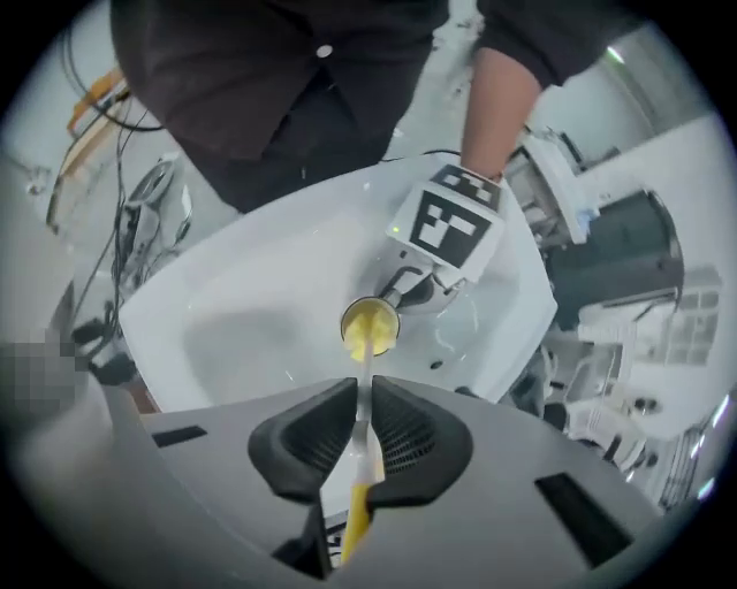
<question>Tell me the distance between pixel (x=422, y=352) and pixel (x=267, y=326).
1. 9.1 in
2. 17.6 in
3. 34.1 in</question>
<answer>1. 9.1 in</answer>
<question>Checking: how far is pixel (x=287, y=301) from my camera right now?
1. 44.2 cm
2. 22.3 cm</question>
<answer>2. 22.3 cm</answer>
